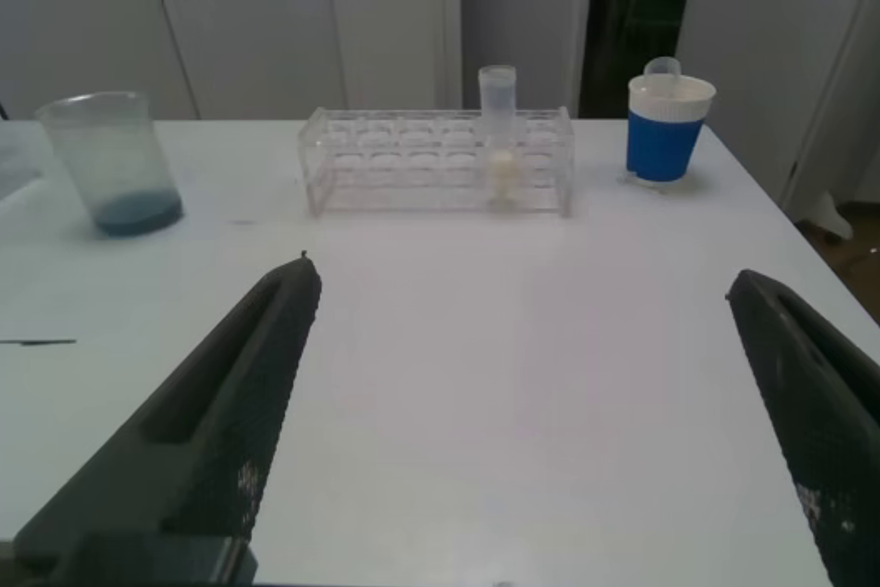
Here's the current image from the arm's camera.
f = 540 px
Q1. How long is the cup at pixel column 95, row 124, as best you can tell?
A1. 0.118 m

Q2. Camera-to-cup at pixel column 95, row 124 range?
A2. 0.419 m

